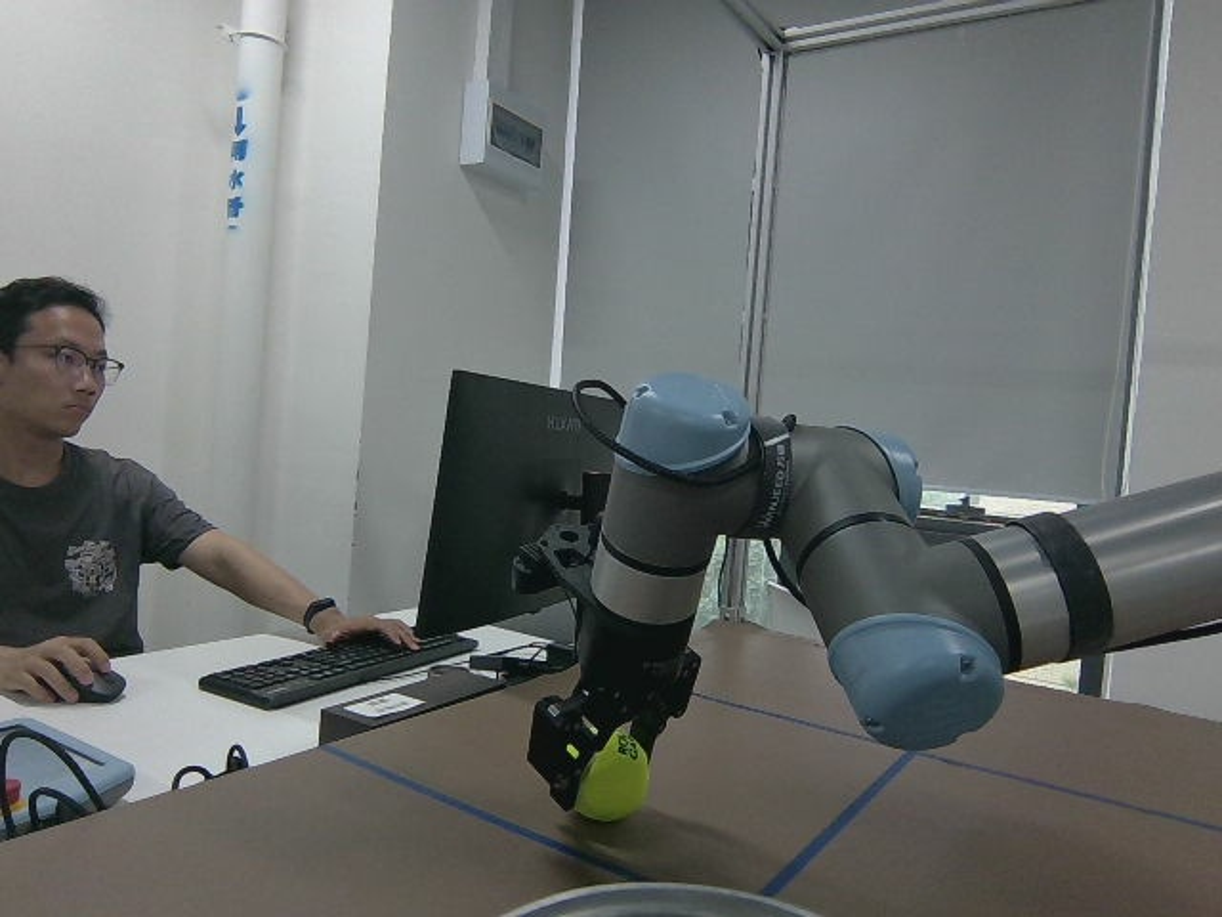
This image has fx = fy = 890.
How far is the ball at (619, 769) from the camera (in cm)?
64.0
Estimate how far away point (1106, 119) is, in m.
2.308
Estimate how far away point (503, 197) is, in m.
2.795
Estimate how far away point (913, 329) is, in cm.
252.8
